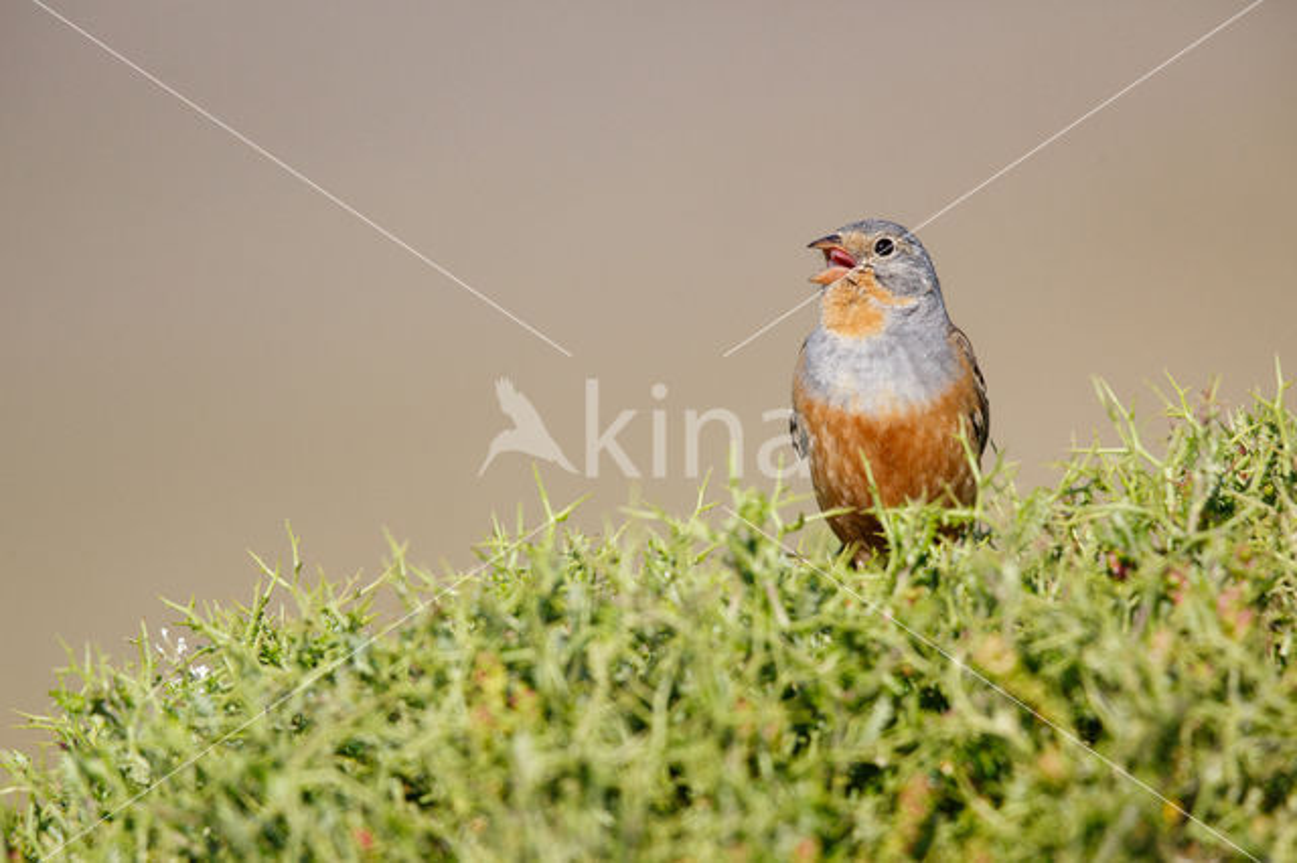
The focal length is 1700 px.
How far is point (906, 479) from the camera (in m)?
0.528
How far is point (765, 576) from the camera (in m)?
0.325
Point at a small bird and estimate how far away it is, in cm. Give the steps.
Pixel: (884, 385)
Opposite edges: (876, 219), (884, 547)
Apparent span = sqrt((884 - 876)**2 + (547 - 219)**2) = 328 px
Physical span ~ 10.5 cm
Depth = focal length * physical span / apparent span = 1700 * 10.5 / 328 = 54.4 cm
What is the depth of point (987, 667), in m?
0.308
